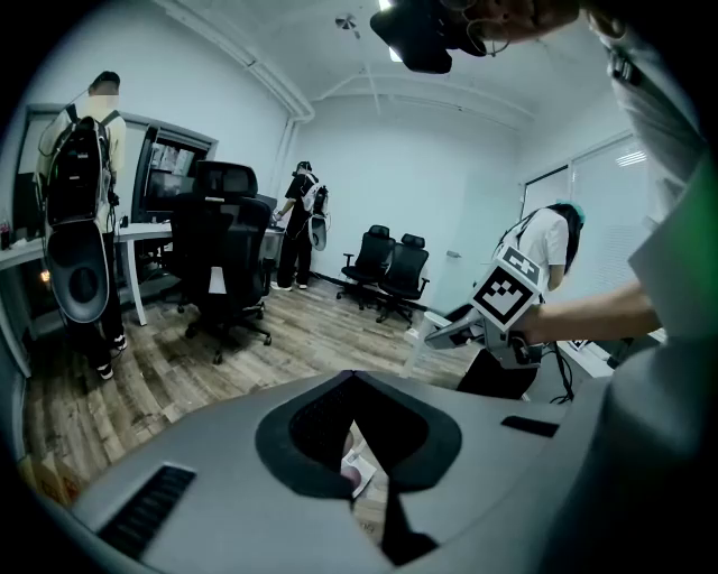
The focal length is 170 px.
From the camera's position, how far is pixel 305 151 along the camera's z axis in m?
2.464

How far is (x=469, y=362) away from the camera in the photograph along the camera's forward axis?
159.8 centimetres

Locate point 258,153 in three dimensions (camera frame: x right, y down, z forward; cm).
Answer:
(-145.5, -202.4, 191.2)

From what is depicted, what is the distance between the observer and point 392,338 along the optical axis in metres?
1.755

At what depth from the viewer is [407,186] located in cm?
227.1

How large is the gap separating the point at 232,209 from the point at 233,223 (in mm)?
72

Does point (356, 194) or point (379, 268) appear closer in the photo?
point (379, 268)

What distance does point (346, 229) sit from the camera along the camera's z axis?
268.9cm

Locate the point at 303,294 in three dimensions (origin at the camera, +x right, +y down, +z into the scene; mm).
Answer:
(-723, 80, 2254)

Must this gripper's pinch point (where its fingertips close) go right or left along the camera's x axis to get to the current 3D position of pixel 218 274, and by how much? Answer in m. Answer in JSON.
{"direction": "left", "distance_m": 0.763}

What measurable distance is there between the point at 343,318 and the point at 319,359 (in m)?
0.725

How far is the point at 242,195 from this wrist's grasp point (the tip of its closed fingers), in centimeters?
93.1

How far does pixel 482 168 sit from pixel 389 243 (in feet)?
6.236

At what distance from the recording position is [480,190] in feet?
6.483

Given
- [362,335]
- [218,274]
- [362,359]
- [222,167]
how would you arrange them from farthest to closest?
[362,335] > [362,359] > [218,274] > [222,167]

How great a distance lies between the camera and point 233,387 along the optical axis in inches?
30.32

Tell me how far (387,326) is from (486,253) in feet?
6.152

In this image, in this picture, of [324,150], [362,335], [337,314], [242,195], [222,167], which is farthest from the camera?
[324,150]

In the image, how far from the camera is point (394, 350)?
1.550m

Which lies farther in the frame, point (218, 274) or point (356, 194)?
point (356, 194)

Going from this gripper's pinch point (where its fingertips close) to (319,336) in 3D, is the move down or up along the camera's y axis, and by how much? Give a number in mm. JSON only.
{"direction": "down", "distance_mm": 385}

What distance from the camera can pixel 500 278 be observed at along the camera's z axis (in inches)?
6.04

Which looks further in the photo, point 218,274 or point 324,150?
point 324,150

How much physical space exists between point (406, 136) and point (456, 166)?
89.6 centimetres

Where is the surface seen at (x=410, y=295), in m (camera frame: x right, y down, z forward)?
(0.629, 0.082, 1.932)

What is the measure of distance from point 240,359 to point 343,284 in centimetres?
213.3

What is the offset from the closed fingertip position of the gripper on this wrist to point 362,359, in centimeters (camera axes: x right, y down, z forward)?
(4.6, 53.2, 122.2)
